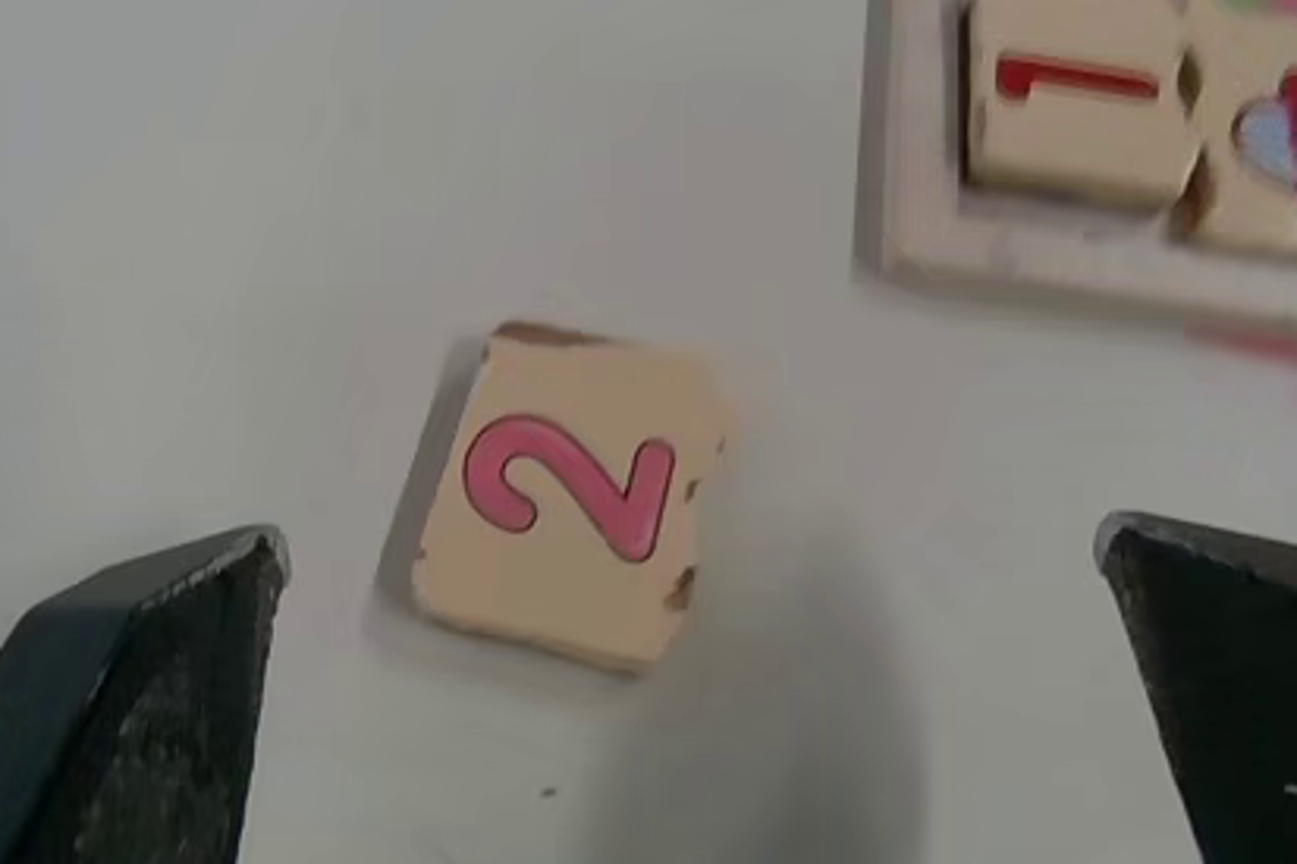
The breadth of the small tile at pixel 563,519 is about 26 mm.
The range from the camera to the small tile at pixel 563,519 is 127 mm.
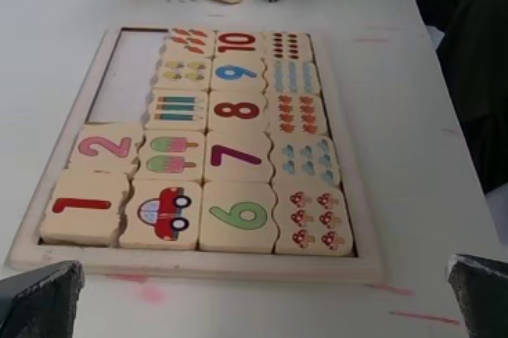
The range from the camera to the puzzle board is 225 mm.
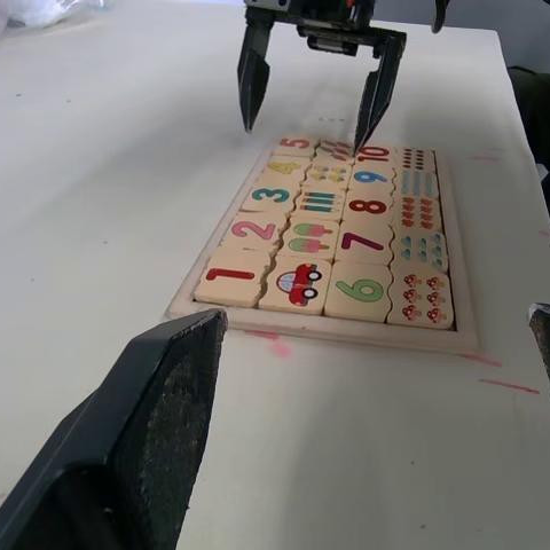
The range from the camera to the puzzle board is 232 mm.
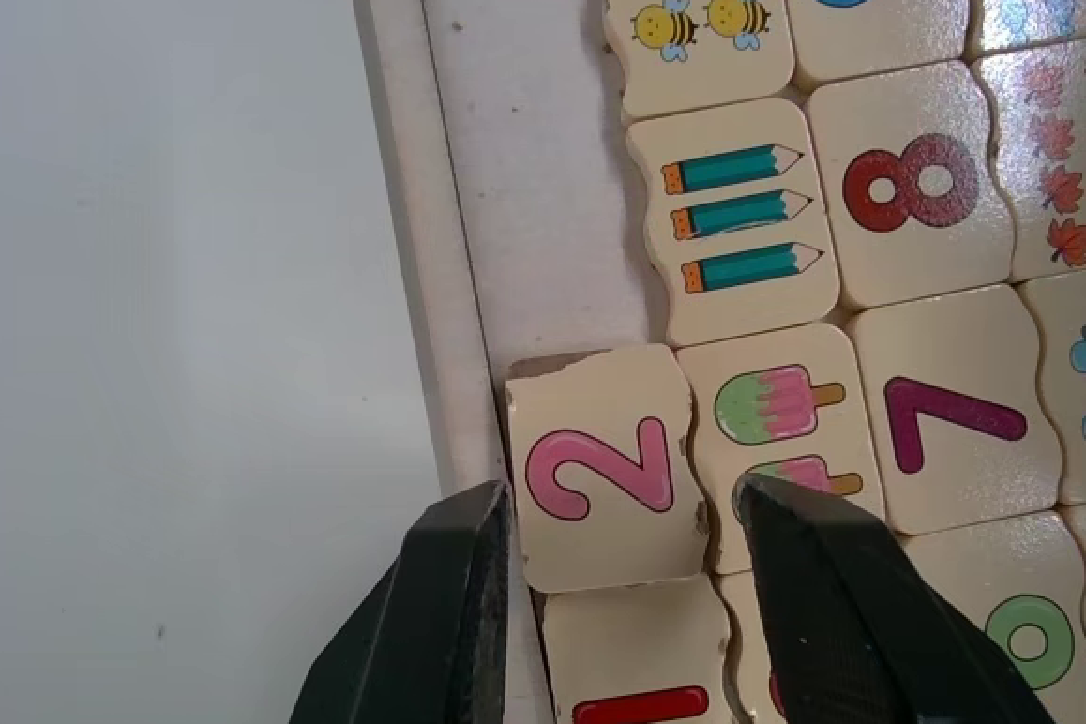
The range from the camera to the small tile at pixel 608,501 is 113 mm.
